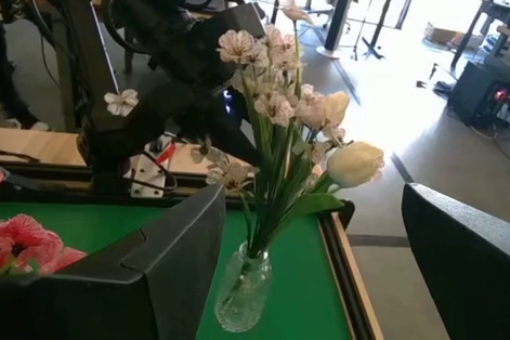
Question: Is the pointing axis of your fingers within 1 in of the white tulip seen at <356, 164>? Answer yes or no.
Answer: No.

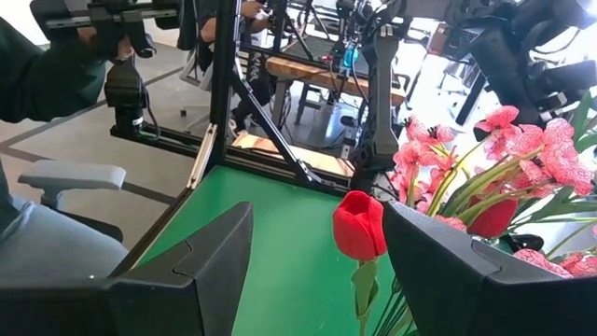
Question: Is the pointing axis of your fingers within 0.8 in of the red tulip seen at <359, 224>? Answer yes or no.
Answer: No.

